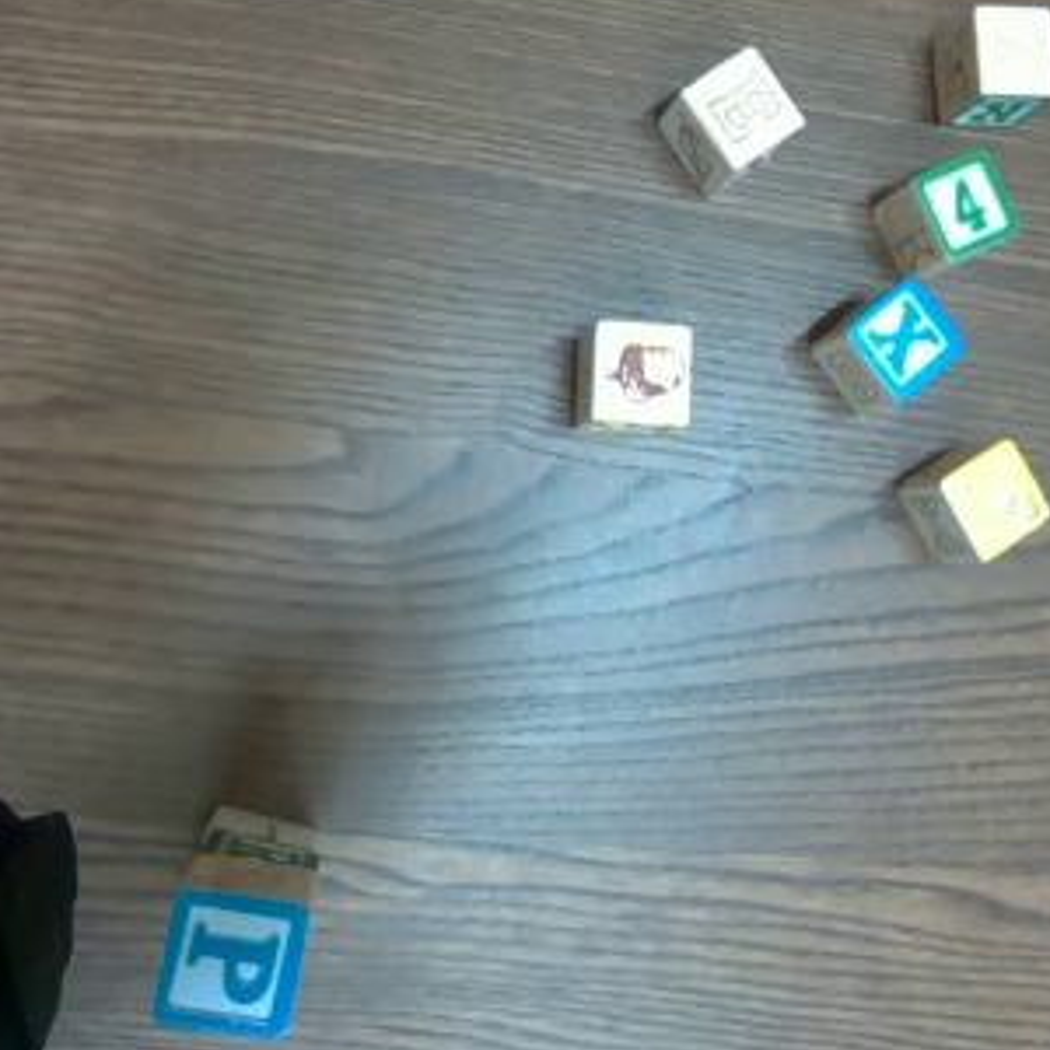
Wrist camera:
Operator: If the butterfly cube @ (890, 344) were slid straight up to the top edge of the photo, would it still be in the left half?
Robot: no
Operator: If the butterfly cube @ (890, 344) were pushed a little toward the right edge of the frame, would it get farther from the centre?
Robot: yes
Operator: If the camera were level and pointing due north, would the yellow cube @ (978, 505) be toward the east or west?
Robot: east
